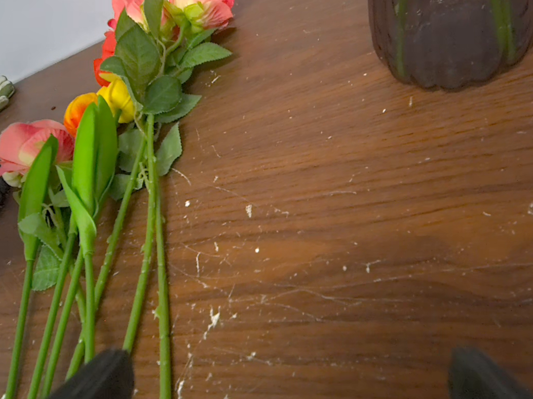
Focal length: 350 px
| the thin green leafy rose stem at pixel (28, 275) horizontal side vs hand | left |
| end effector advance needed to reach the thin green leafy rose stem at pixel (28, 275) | 16.4 centimeters |
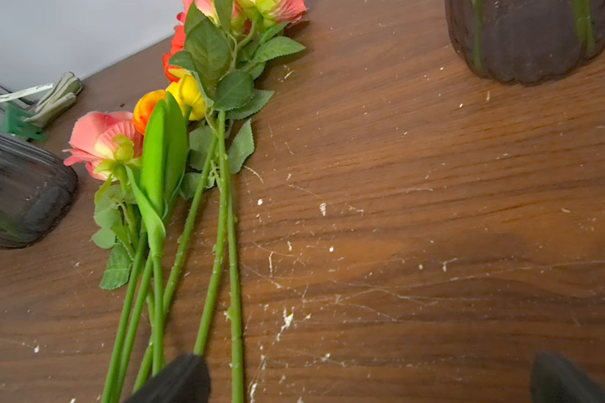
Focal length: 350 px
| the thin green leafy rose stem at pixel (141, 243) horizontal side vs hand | left |
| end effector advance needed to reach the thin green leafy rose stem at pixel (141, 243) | 16.3 centimeters |
